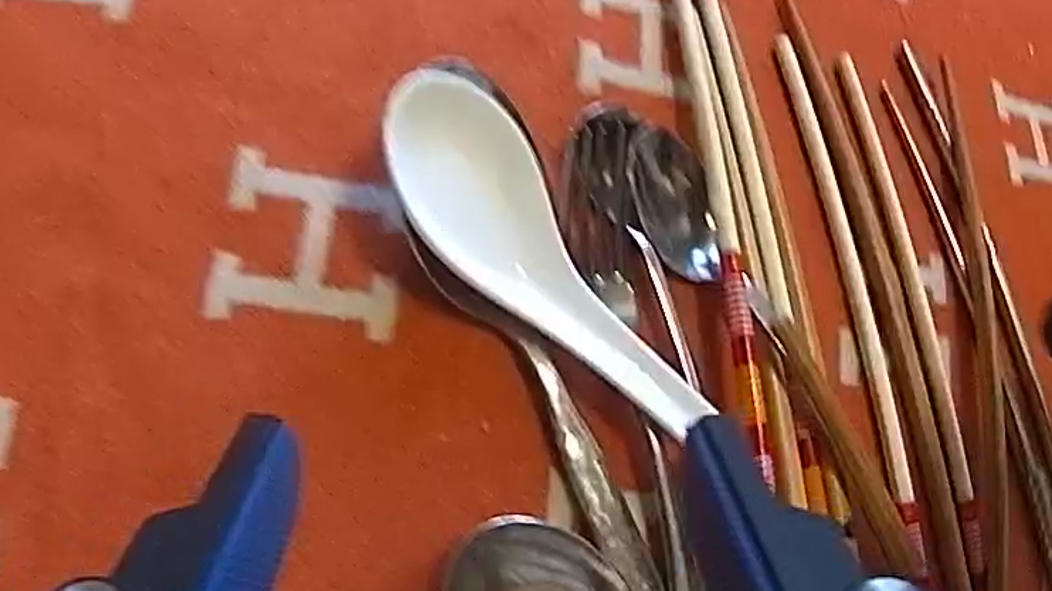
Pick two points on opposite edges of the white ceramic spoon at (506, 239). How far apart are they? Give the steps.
Actual size ≈ 8.5 cm
Opposite edges: (398, 82), (605, 382)
Size in the image = √((605 − 398)² + (382 − 82)²) = 364 px
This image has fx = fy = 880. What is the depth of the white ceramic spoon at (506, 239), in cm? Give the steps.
Distance = focal length × actual size / size in the image = 880 × 8.5 / 364 = 20.5 cm
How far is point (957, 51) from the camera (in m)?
0.30
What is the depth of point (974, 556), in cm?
21.9
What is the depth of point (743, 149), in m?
0.24
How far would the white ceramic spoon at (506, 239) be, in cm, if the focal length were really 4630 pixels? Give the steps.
Distance = focal length × actual size / size in the image = 4630 × 8.5 / 364 = 108.1 cm
